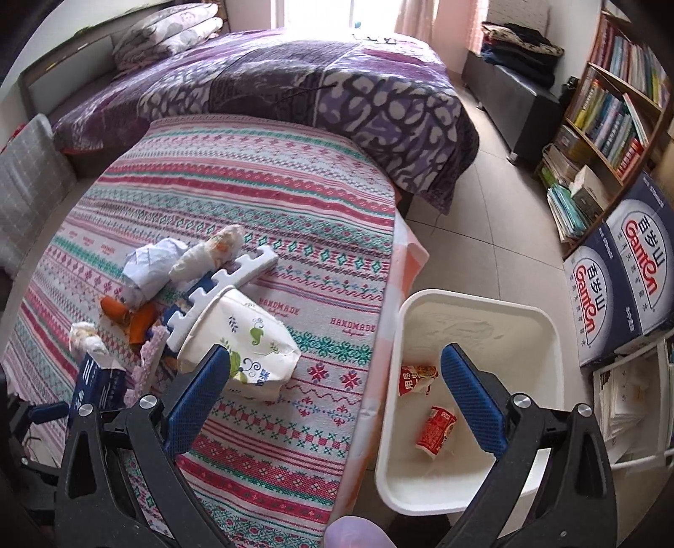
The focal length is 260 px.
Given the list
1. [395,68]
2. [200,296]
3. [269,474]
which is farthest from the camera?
[395,68]

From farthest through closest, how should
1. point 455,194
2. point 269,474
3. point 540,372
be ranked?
point 455,194 → point 540,372 → point 269,474

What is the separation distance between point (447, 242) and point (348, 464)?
59.8 cm

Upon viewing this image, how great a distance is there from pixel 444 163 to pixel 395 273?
1.062 feet

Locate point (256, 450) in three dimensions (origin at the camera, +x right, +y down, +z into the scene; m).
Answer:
(-0.066, 0.143, 0.170)

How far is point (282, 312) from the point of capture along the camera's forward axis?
23.6 centimetres

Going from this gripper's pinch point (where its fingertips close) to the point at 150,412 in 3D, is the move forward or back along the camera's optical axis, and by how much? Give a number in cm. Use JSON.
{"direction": "back", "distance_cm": 7.3}

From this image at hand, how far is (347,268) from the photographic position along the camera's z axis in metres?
0.264

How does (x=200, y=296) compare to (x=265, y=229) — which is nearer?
(x=200, y=296)

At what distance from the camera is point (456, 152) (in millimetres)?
431

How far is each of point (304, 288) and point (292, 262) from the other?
0.032 meters

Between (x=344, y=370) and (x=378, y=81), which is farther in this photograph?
(x=378, y=81)

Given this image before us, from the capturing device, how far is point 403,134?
16.28 inches

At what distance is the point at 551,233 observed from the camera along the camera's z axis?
2.323 feet

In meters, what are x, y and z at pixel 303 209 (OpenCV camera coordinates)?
(-0.039, -0.077, 0.298)

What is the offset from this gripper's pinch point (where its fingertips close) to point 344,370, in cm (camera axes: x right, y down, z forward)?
(0.5, 4.5, 8.3)

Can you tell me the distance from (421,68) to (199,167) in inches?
22.31

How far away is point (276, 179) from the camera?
0.323m

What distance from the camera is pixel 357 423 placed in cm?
18.9

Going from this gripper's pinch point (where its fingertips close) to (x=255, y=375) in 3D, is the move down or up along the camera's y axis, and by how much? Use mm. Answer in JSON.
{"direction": "down", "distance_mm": 35}

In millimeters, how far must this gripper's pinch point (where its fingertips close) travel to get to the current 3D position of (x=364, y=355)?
95

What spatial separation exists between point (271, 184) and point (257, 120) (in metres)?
0.222

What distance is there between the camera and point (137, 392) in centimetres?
16.2

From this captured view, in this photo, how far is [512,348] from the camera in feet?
0.998

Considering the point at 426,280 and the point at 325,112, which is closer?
the point at 325,112

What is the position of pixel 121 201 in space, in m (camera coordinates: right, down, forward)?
(-0.357, -0.122, 0.307)

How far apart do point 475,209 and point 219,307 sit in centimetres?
78.8
